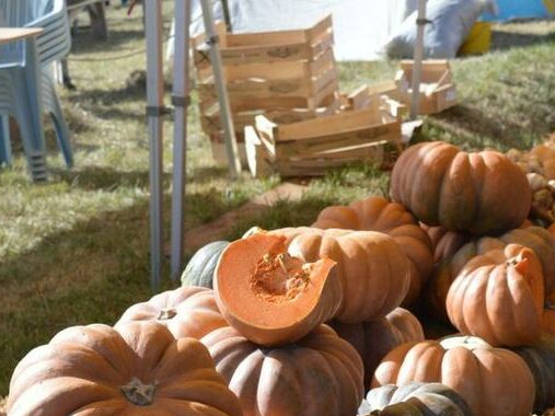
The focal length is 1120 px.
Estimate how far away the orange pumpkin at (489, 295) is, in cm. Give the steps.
Edge pixels: (508, 244), (508, 347)
Actual size: about 30.9 cm
Size in pixels = 347 - 244 = 103 px
Distance from the camera = focal length * actual size / size in pixels = 1120 * 30.9 / 103 = 336.0 cm
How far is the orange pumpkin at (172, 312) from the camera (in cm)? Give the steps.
Edge pixels: (116, 321), (226, 321)
Actual size: about 27.5 cm
Size in pixels = 226 - 116 = 110 px
Distance from the camera = focal length * actual size / size in pixels = 1120 * 27.5 / 110 = 280.0 cm
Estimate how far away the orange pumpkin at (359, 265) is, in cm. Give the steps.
Edge pixels: (275, 231), (410, 290)
Actual size: about 41.6 cm
Size in pixels = sqrt((410 - 275)^2 + (290 - 231)^2) = 147 px
Distance from the camera = focal length * actual size / size in pixels = 1120 * 41.6 / 147 = 317.0 cm
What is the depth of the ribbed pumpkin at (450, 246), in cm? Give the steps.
Edge pixels: (428, 239), (473, 239)
Actual size: about 16.0 cm
Size in pixels = 473 - 428 = 45 px
Distance from the camera = focal length * actual size / size in pixels = 1120 * 16.0 / 45 = 398.2 cm
